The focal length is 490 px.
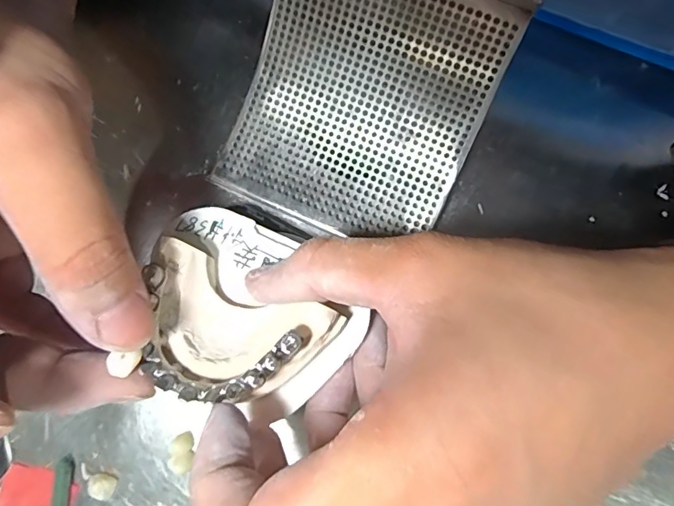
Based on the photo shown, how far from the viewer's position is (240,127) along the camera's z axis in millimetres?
216

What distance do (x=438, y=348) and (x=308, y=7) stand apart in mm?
147

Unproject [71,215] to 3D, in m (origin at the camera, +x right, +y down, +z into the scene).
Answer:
(-0.066, -0.010, 0.123)

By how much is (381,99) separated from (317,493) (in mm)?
148

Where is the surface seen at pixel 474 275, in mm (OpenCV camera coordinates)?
(37, 5, 131)

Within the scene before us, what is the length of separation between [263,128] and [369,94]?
0.165 feet

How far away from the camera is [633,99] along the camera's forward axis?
22.2cm

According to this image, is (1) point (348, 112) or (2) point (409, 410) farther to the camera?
(1) point (348, 112)

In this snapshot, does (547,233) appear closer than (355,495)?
No

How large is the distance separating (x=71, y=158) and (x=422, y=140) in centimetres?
13.2

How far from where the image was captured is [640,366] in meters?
0.120

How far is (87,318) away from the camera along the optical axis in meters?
0.134

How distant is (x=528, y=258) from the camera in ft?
0.430

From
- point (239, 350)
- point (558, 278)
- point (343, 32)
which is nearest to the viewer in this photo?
point (558, 278)

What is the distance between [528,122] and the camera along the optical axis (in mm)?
225

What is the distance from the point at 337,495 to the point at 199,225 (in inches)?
4.44

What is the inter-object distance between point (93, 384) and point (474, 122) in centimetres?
16.1

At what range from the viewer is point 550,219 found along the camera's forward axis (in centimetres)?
21.6

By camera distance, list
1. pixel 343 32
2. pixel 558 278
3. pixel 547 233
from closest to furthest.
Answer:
1. pixel 558 278
2. pixel 343 32
3. pixel 547 233

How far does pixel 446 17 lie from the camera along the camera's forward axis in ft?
0.577

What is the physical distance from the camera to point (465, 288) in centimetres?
12.9

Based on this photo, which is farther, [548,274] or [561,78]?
[561,78]

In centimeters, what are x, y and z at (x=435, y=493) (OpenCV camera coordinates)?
(2.0, 4.7, 10.3)
